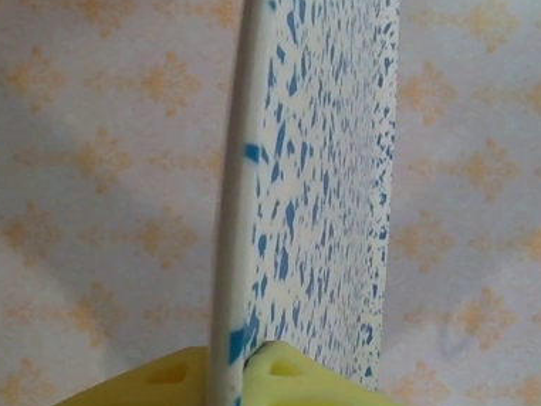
[request] Find the distance between the point at <78, 287> and the camera. Use a full sentence.
[reply] The camera sees the point at <78, 287> at a depth of 0.50 meters.
[request] Farther one, the point at <250, 111> or the point at <442, 298>? Use a full sentence.
[reply] Ranking the point at <250, 111> and the point at <442, 298> by depth, the farther comes out as the point at <442, 298>.
[request] distance from camera to the point at <125, 335>? Use a full sentence.
[reply] From where the picture was taken, the point at <125, 335> is about 0.51 meters away.
[request] At what distance from the camera does the point at <36, 283> appear? Use a full sentence.
[reply] Looking through the camera, the point at <36, 283> is about 0.50 meters away.
[request] From this vantage point, how far off is the point at <205, 135>? Use a full sentence.
[reply] The depth at the point at <205, 135> is 0.51 meters.
[request] What's the distance between the point at <442, 298> and the point at <250, 111>? Use a full sentence.
[reply] The actual distance between the point at <442, 298> and the point at <250, 111> is close to 0.52 meters.
[request] How far into the scene is the point at <137, 166>, counting from the camera? Use a full sentence.
[reply] The depth at the point at <137, 166> is 0.51 meters.
